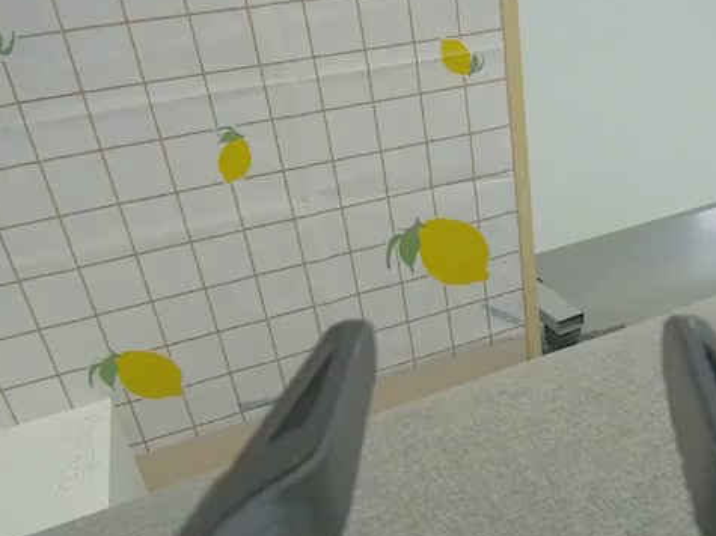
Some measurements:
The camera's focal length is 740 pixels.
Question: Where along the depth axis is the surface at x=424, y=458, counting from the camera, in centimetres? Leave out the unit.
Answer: 27.5

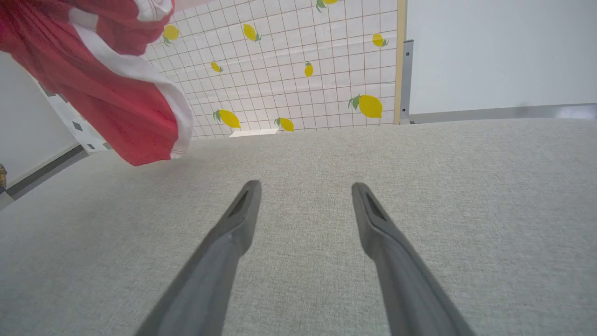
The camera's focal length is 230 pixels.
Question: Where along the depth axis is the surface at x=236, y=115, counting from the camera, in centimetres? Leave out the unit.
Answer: 97.5

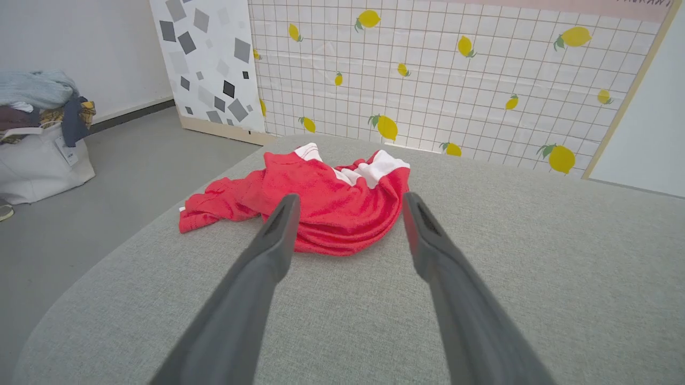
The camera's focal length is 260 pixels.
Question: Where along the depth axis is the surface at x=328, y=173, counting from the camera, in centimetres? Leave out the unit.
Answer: 29.9

